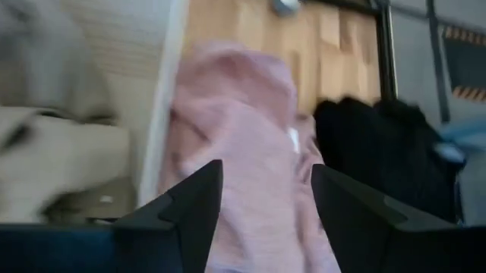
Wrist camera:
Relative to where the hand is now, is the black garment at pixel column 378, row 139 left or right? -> Easy: right.
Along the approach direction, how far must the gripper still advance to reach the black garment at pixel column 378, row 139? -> Estimated 0.244m.
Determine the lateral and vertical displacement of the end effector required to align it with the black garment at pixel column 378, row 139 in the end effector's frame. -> Move the gripper 0.189m to the right and 0.075m down.
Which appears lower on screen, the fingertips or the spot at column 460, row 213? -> In the photo, the spot at column 460, row 213 appears lower than the fingertips.
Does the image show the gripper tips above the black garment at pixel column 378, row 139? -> No.
